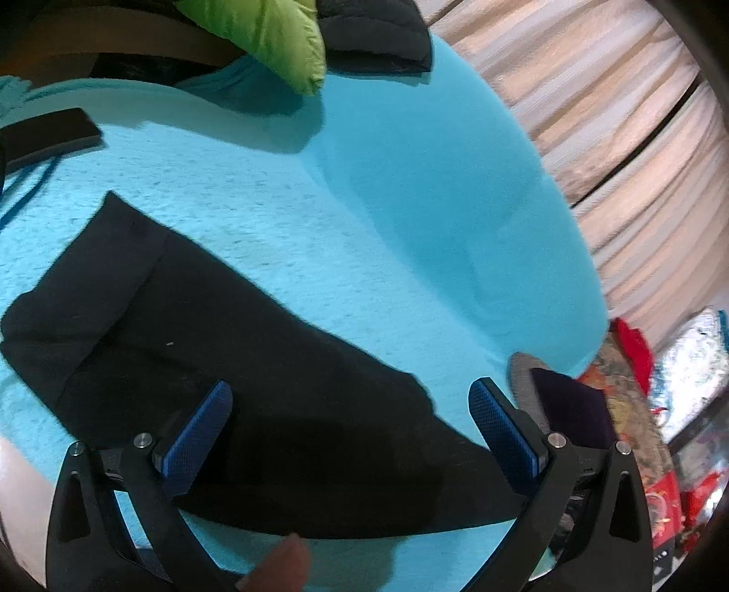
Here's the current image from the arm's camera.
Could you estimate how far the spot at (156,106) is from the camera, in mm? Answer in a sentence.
It's 240 mm away.

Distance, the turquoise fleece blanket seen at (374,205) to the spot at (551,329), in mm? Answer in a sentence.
It comes to 662 mm.

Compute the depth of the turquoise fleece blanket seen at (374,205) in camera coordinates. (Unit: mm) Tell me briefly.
Maybe 564 mm.

